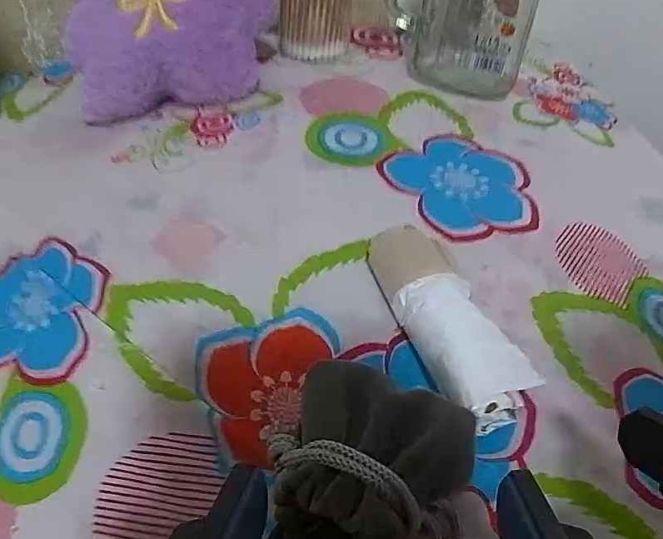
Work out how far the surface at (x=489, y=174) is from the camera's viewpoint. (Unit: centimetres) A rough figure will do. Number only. 27
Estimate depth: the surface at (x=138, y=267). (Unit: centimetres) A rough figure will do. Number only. 21
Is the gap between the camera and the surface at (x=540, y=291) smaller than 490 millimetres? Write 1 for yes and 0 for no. 1
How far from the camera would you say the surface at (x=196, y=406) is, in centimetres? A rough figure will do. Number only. 17
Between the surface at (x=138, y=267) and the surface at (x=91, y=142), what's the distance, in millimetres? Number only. 124
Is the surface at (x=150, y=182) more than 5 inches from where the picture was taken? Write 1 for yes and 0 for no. 1
